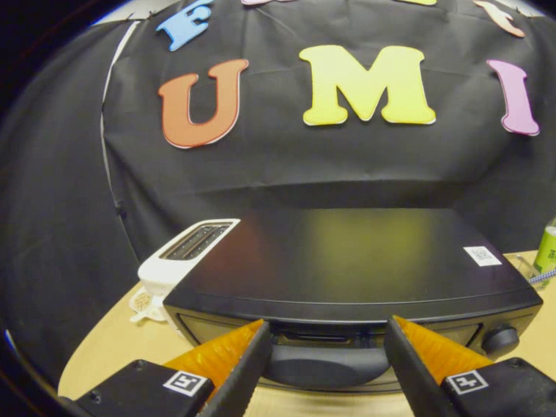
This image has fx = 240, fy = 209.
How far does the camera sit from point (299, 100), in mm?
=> 605
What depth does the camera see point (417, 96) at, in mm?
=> 507
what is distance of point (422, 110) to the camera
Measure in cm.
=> 51.2
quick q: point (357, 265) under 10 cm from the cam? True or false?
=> false
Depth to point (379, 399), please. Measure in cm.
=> 17.9
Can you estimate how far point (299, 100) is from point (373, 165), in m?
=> 0.291
